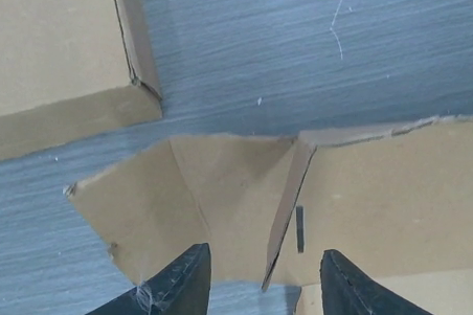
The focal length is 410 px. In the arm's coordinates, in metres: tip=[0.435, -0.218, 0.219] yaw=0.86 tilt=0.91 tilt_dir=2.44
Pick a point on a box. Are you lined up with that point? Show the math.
Box: pixel (42, 55)
Going straight down, the gripper lands at: (266, 233)
Gap right in the image ~ -0.165 m
Gap up in the image ~ 0.129 m
Image right, in the arm's axes = (cos(yaw), sin(yaw)) = (cos(0.86), sin(0.86)) = (0.652, 0.758)
Image up, in the arm's axes = (-sin(yaw), cos(yaw)) = (-0.758, 0.652)
Move = gap right * image right + gap up * image up = -0.165 * (0.652, 0.758) + 0.129 * (-0.758, 0.652) = (-0.205, -0.041) m
New position = tip + move = (0.435, -0.218) + (-0.205, -0.041) = (0.230, -0.259) m
Distance to move = sqrt((-0.205)**2 + (-0.041)**2) = 0.209 m
Lined up (within 0.02 m)? 0.209 >= 0.02, so no
